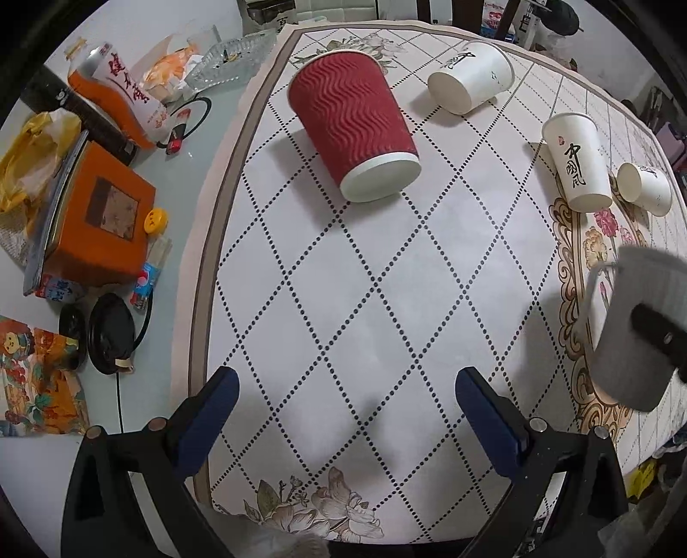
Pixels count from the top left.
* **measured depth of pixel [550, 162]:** 0.20 meters.
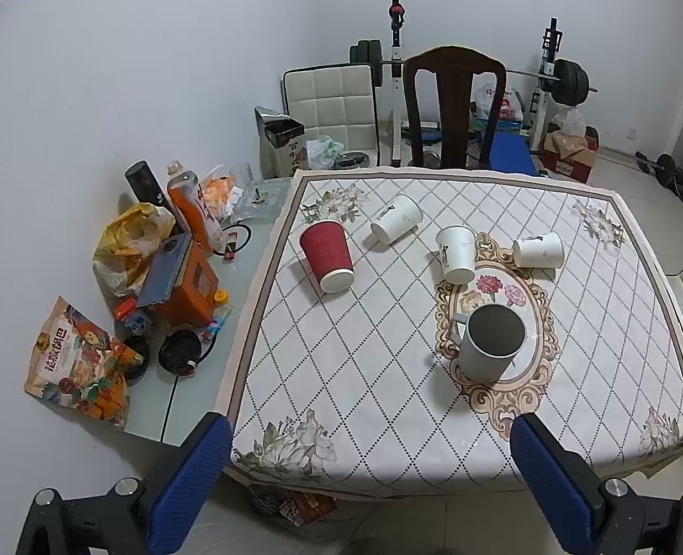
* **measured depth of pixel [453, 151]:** 1.37 meters.
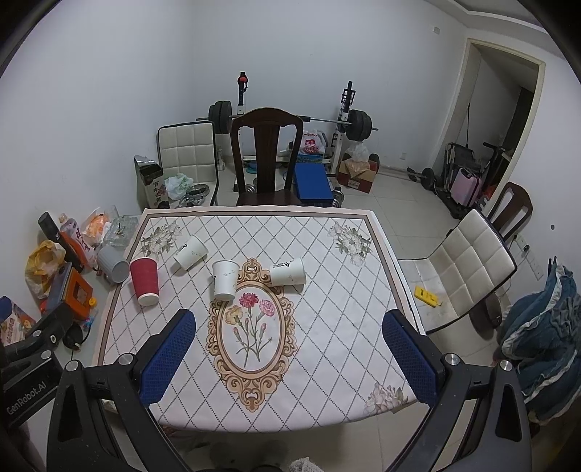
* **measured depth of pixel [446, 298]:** 0.96 meters.
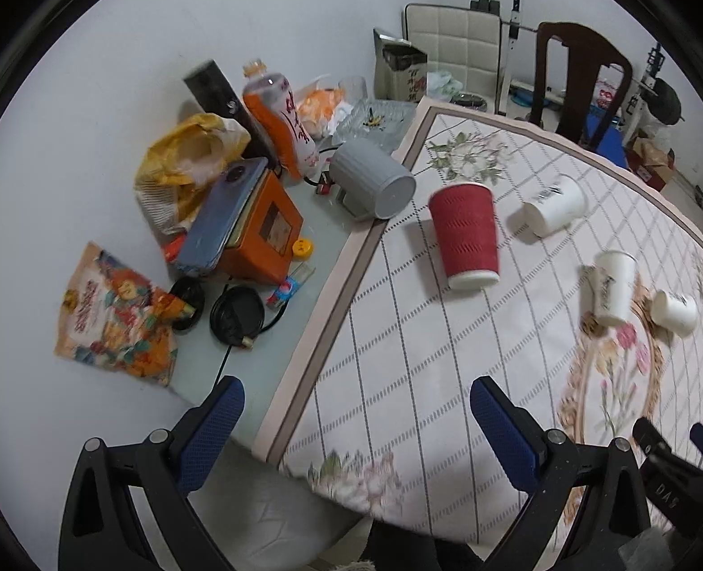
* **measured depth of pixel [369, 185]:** 0.34 meters.
